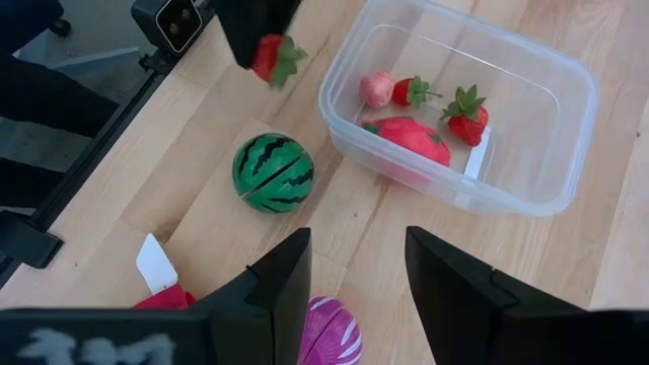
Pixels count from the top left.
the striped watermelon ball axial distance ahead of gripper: 11.7 centimetres
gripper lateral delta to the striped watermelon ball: 4.7 centimetres to the left
